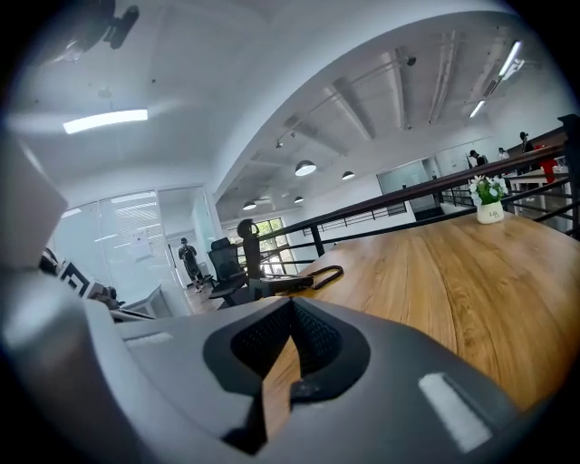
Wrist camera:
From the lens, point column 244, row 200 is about 5.3 metres away.
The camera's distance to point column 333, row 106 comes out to 2.7 metres.
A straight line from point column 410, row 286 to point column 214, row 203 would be 3.1 metres long.
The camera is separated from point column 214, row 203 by 2.6 metres.
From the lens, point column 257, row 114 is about 1.3 metres away.
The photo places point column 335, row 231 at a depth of 5.7 metres.
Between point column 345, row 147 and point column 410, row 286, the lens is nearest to point column 410, row 286.
